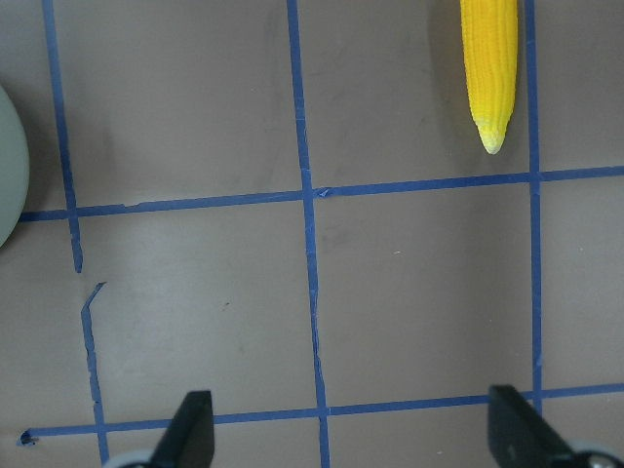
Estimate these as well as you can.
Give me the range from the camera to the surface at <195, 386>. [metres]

0.496 m

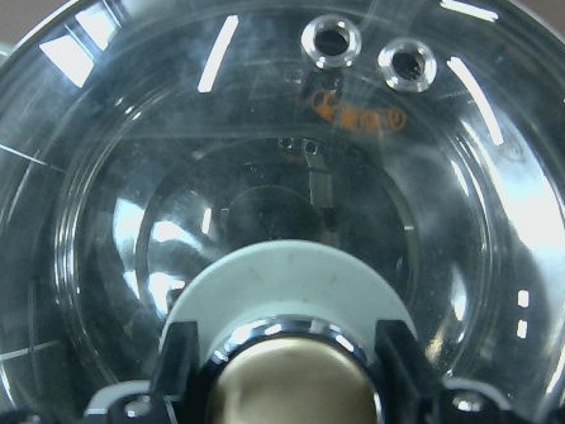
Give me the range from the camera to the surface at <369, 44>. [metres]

0.188 m

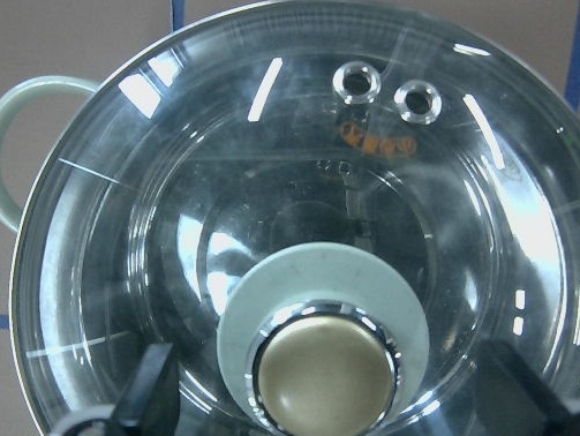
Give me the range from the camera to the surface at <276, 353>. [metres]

0.150 m

